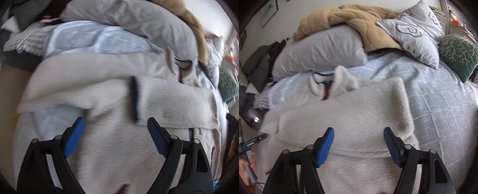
Determine whether the grey pillow seen at column 319, row 50 is located at a distance greater than 50 cm from the camera. True or false?
False
Tell me if the spot at column 339, row 99 is beyond 20 cm from the camera. True or false?
True
How far away does the spot at column 330, row 62 sit from the point where this was shot? Give it in centimeters. Digits only.
37.6
